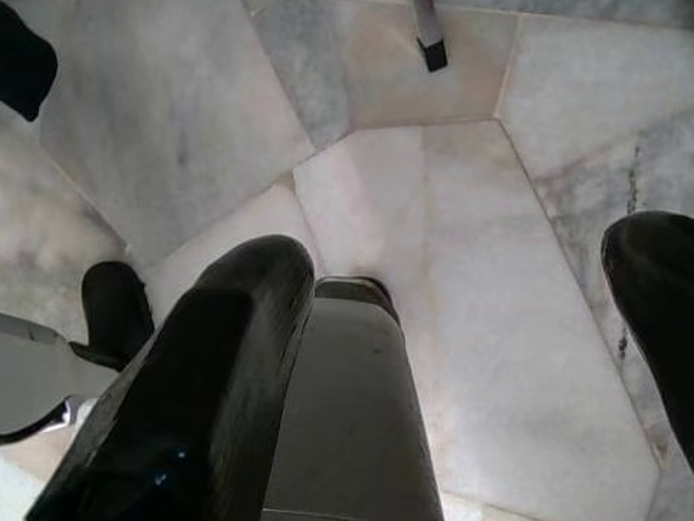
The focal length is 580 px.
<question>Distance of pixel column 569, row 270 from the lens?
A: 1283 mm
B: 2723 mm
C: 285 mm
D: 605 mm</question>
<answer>D: 605 mm</answer>
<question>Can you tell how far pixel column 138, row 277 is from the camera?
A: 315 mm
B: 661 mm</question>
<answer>B: 661 mm</answer>
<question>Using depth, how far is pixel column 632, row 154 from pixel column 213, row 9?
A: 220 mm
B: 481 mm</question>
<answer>B: 481 mm</answer>
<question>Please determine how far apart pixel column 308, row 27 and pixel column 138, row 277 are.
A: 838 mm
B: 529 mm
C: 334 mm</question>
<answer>C: 334 mm</answer>
